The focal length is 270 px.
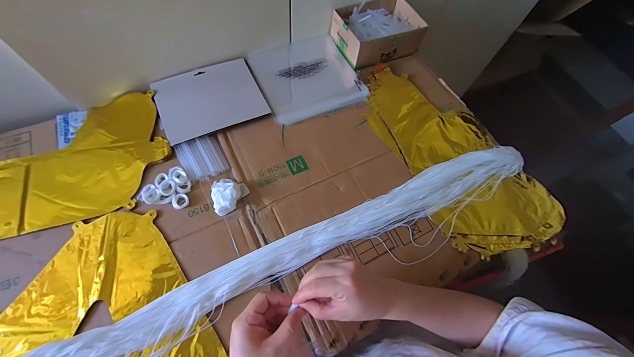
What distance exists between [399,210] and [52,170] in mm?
599

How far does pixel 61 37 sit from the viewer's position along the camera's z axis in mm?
503

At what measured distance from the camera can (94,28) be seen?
0.539 m

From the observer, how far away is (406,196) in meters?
0.480

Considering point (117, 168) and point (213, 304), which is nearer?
point (213, 304)

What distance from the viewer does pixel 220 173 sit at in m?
0.484

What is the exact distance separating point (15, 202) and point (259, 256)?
41.0cm

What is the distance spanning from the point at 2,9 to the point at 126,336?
54.4 centimetres

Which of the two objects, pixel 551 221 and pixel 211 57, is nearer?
pixel 551 221

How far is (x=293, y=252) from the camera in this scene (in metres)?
0.419

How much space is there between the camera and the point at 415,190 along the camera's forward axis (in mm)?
485

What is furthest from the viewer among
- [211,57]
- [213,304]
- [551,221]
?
[211,57]

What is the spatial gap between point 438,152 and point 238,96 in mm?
425

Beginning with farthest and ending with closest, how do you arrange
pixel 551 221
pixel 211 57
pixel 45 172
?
pixel 211 57
pixel 551 221
pixel 45 172

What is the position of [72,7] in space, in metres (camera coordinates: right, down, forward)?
(-0.457, -0.319, 0.503)

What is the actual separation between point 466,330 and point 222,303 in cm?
33.3

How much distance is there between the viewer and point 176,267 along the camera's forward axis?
1.342ft

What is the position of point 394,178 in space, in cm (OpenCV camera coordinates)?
(14.6, 0.0, 50.7)

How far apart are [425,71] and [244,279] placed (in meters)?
0.591

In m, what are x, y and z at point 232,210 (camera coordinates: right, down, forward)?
(-0.142, 0.053, 0.451)

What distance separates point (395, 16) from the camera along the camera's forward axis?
2.203 feet

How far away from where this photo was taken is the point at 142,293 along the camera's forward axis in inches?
15.31
